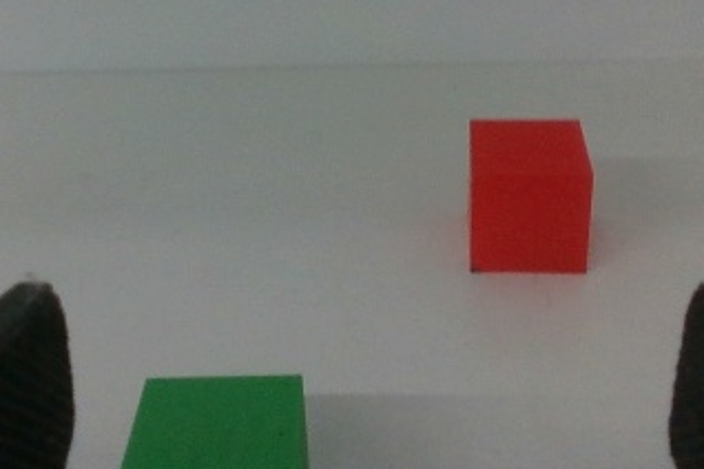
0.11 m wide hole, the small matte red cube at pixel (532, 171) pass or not Yep
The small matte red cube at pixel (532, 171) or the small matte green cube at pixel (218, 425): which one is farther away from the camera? The small matte red cube
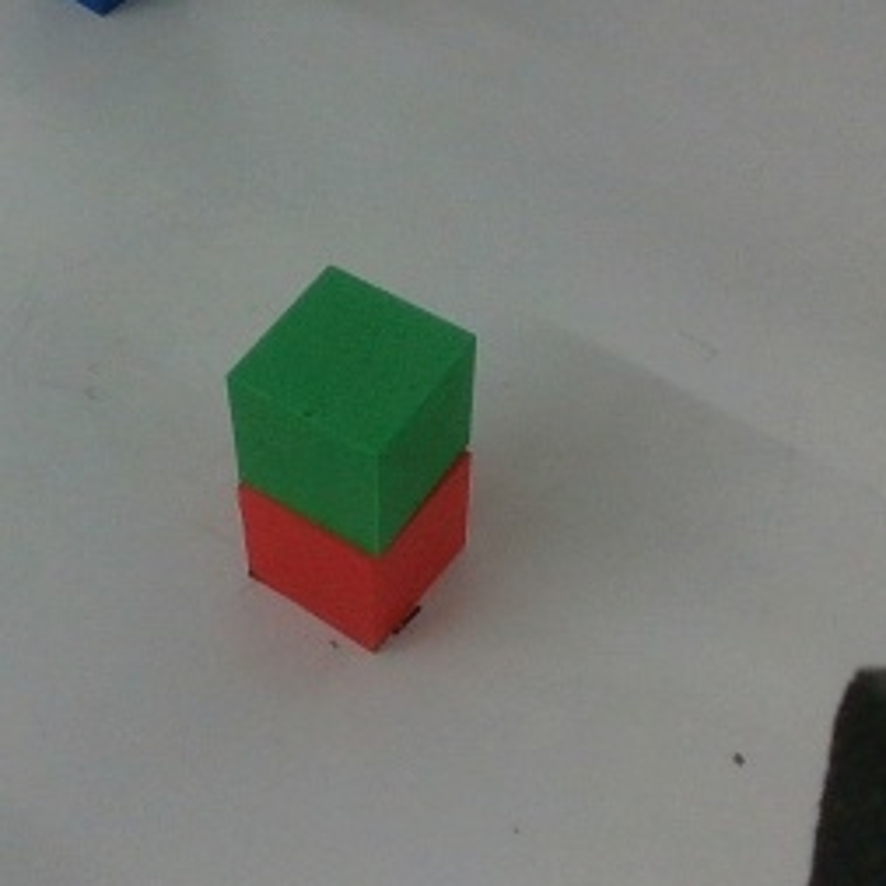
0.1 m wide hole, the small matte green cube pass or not Yep
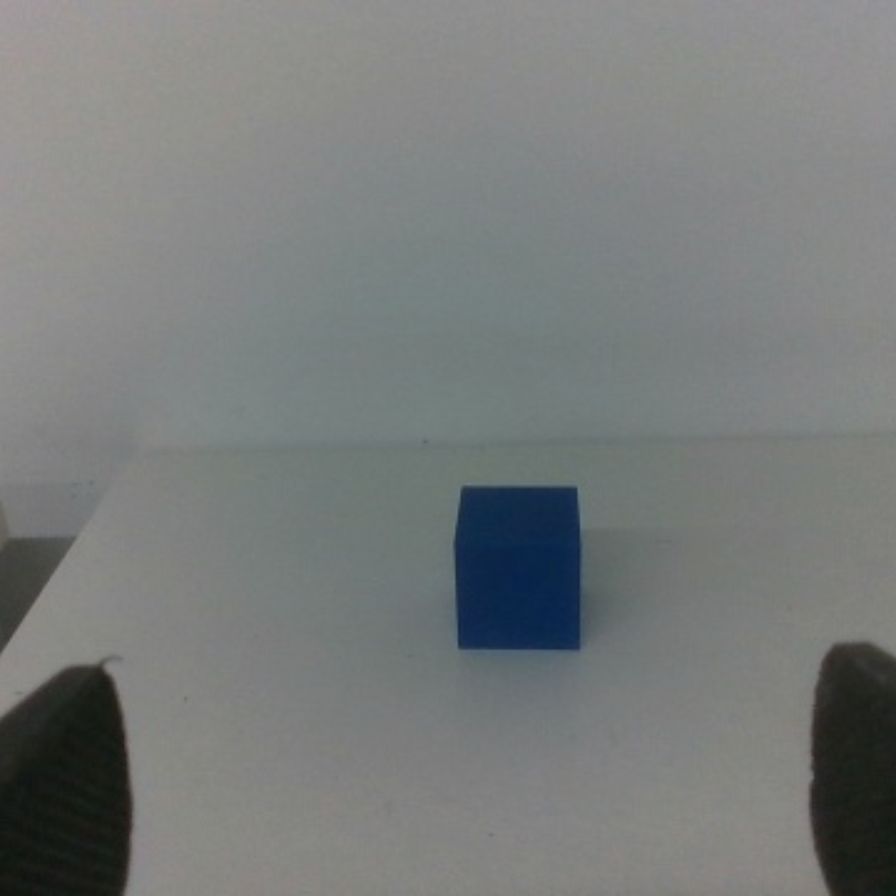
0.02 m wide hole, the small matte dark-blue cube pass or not Nope
